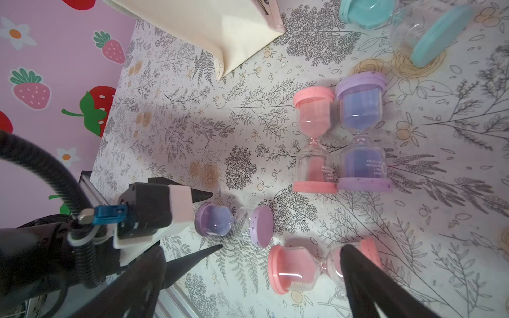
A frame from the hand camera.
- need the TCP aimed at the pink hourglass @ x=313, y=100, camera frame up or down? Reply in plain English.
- Go up to aim at the pink hourglass @ x=313, y=100.
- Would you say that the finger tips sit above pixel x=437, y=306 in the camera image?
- Yes.
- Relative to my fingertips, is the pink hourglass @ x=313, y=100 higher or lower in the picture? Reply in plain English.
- The pink hourglass @ x=313, y=100 is higher in the picture.
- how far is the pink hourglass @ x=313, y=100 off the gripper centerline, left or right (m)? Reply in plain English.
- About 0.064 m right, I think.
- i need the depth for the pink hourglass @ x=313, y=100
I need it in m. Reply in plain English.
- About 0.187 m from the camera.
